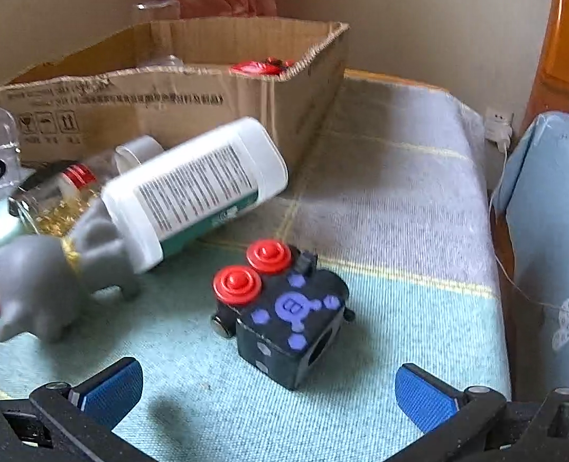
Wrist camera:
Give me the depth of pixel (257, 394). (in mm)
around 149 mm
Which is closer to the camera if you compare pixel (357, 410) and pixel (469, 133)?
pixel (357, 410)
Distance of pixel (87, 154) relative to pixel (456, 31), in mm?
around 1019 mm
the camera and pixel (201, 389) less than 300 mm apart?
yep
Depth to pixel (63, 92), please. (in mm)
around 234 mm
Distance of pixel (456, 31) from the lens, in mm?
around 907 mm
